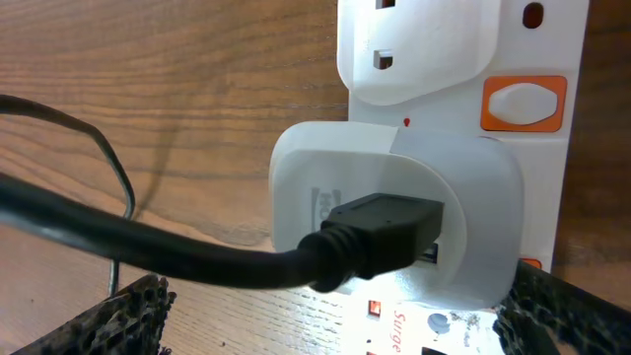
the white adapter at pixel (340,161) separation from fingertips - 4.2 centimetres.
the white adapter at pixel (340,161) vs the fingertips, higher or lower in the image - Higher.
